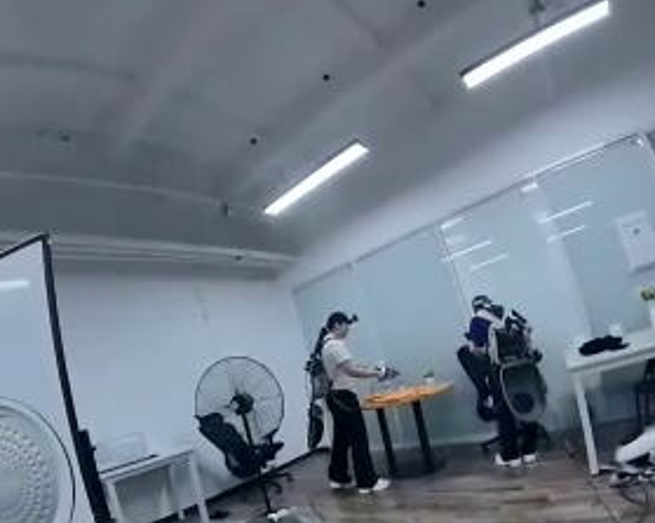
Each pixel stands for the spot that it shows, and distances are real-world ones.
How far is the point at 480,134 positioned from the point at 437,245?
124.4 centimetres

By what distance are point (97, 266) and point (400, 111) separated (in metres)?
3.616

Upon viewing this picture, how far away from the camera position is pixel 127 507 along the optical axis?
229.9 cm

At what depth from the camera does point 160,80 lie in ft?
9.102

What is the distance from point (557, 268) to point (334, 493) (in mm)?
2916

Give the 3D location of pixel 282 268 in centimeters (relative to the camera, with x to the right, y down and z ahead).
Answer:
(-64.3, 9.2, 516.1)

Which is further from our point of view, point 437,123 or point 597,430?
point 437,123

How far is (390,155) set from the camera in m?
4.284

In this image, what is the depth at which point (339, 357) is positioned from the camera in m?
2.935

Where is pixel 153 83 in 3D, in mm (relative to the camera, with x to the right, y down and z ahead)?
(-1404, -1582, 2758)

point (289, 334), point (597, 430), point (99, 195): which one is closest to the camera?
point (597, 430)

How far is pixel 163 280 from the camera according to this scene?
3.742 metres

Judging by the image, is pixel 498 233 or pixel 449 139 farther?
pixel 449 139

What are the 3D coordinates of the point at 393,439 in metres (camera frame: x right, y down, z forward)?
(0.825, 2.051, 3.789)

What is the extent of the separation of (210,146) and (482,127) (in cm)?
286.6

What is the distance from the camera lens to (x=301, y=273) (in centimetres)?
492.5

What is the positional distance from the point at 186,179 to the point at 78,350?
91.53 inches

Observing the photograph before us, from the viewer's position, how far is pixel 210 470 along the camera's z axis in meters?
3.058

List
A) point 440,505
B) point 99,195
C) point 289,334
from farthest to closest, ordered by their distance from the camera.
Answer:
point 289,334 → point 99,195 → point 440,505

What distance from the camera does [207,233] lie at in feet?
13.868

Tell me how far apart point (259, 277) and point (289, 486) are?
280.9 centimetres

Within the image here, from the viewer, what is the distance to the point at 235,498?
2952 millimetres

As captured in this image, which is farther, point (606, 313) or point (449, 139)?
point (449, 139)
